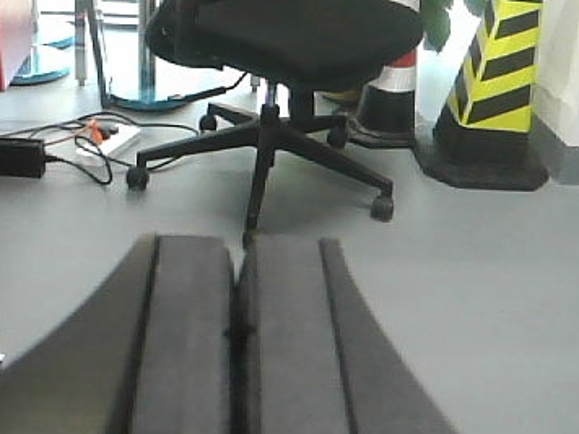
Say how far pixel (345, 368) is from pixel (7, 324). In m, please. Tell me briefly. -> About 1.51 m, straight-line.
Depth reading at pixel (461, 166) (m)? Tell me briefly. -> That's 2.16 m.
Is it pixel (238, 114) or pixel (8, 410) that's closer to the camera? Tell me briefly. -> Pixel (8, 410), by the look of it.
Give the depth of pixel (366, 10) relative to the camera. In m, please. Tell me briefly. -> Somewhere near 1.87 m.
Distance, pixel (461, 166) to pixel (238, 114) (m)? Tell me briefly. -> Roughly 0.62 m in a straight line.
